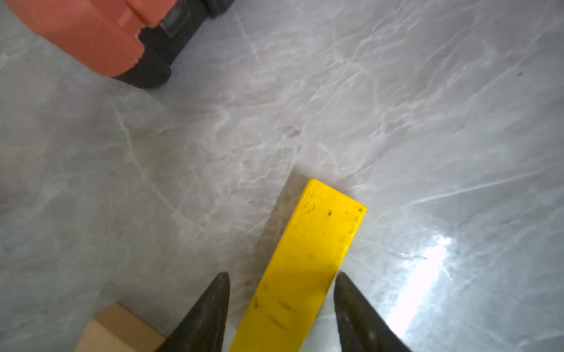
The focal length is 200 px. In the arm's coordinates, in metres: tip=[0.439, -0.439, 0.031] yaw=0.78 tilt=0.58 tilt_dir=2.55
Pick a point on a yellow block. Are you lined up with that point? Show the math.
Yellow block: pixel (326, 219)
Where the gripper would land: (280, 285)
Gap right in the picture ~ 0.021 m
Gap up in the picture ~ 0.030 m
Picture right, in the arm's axes = (cos(yaw), sin(yaw)) = (cos(0.78), sin(0.78)) = (0.711, 0.703)
Picture up, in the arm's axes = (-sin(yaw), cos(yaw)) = (-0.703, 0.711)
Move = gap right * picture right + gap up * picture up = 0.021 * (0.711, 0.703) + 0.030 * (-0.703, 0.711) = (-0.006, 0.036) m
New position = tip + move = (0.439, -0.439) + (-0.006, 0.036) = (0.433, -0.403) m
Distance to move = sqrt((-0.006)**2 + 0.036**2) = 0.036 m
Lined up (within 0.02 m)? 0.036 >= 0.02, so no
